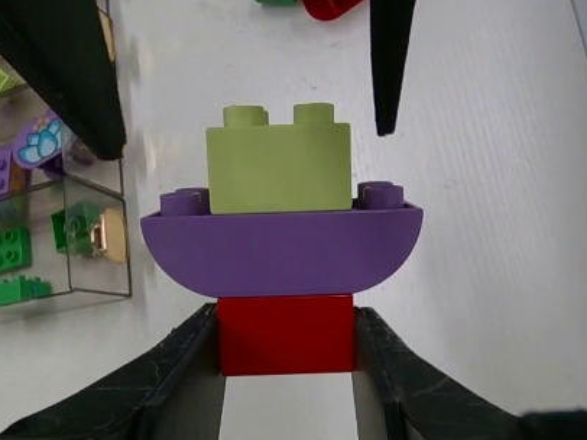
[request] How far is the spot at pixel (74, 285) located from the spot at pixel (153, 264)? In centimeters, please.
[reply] 6.8 centimeters.
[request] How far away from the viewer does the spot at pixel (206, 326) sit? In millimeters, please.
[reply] 125 millimeters.
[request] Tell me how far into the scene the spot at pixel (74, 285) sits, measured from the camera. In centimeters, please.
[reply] 37.1 centimeters.
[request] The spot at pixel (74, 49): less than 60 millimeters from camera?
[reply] No.
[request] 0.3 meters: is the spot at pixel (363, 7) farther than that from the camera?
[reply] Yes.
